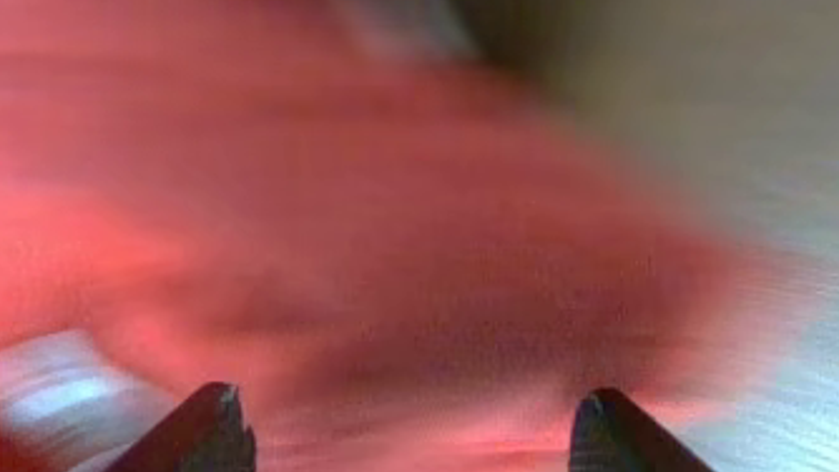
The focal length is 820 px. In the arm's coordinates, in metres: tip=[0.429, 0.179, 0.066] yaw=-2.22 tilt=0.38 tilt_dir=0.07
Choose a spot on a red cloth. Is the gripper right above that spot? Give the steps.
Red cloth: at (114, 182)
Spot straight below the gripper: (478, 294)
Offset right in the picture ≈ -0.062 m
Offset up in the picture ≈ 0.019 m
Picture right, in the arm's axes = (cos(yaw), sin(yaw)) = (cos(-2.22), sin(-2.22)) = (-0.605, -0.797)
Picture up, in the arm's axes = (-sin(yaw), cos(yaw)) = (0.797, -0.605)
Move = offset right * picture right + offset up * picture up = -0.062 * (-0.605, -0.797) + 0.019 * (0.797, -0.605) = (0.053, 0.038) m
New position = tip + move = (0.429, 0.179) + (0.053, 0.038) = (0.482, 0.217) m
Length of the move = sqrt(0.053^2 + 0.038^2) = 0.065 m
Lined up (within 0.02 m)? 0.065 >= 0.02, so no
